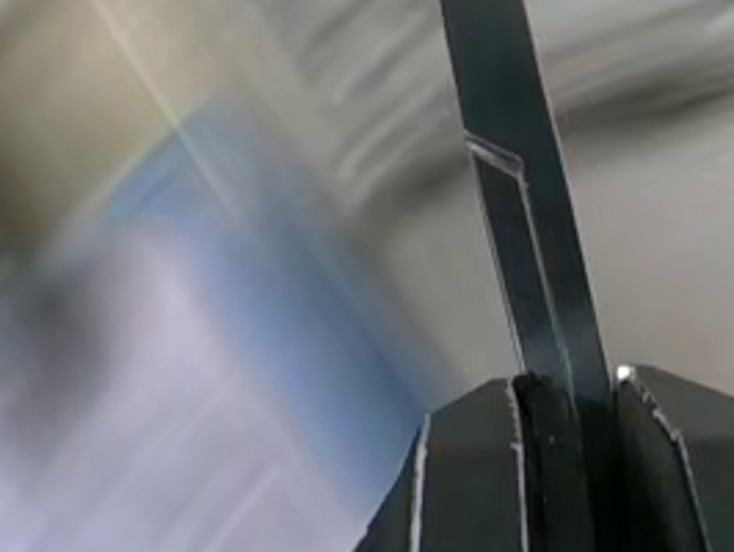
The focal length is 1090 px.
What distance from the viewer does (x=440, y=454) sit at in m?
0.08

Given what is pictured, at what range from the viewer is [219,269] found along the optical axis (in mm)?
237

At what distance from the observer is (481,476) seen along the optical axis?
0.238 ft

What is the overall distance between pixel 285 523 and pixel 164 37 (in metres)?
0.14

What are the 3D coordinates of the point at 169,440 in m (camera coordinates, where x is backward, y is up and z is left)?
(-0.215, -0.033, 0.039)

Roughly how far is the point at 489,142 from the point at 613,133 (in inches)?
6.70

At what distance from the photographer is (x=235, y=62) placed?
0.897 feet

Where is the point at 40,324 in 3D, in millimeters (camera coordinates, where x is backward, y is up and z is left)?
(-231, -10, 68)

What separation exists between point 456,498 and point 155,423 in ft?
0.51

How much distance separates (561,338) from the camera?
0.09m

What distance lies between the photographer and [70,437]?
0.710 feet

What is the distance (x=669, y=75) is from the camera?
0.889 ft

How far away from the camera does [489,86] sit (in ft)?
0.34

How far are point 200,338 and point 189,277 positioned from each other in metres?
0.02

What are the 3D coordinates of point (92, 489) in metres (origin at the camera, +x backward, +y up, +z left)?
(-0.210, -0.041, 0.053)

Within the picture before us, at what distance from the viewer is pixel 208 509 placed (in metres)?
0.21

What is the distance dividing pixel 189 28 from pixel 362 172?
6.5 cm
